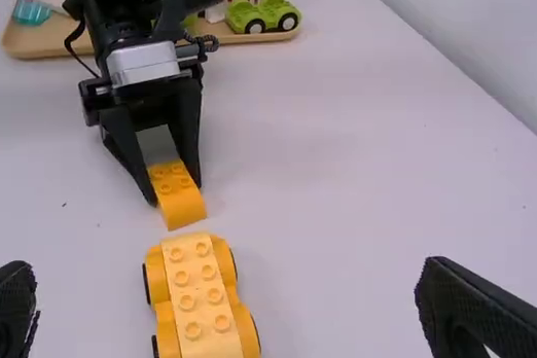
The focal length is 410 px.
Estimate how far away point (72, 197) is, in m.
0.33
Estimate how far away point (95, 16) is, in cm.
33.3
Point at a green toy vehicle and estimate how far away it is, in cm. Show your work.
Pixel: (274, 13)
Edge pixels: (226, 17), (299, 11)
Apparent size = √((299 − 226)² + (17 − 11)²) = 73 px
Physical size ≈ 9.7 cm
Distance from the camera = focal length × physical size / apparent size = 410 × 9.7 / 73 = 54.5 cm
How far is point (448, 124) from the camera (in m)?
0.42
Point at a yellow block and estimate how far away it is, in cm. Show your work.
Pixel: (178, 193)
Edge pixels: (167, 163), (188, 224)
Apparent size = √((188 − 167)² + (224 − 163)²) = 65 px
Physical size ≈ 5.4 cm
Distance from the camera = focal length × physical size / apparent size = 410 × 5.4 / 65 = 34.1 cm
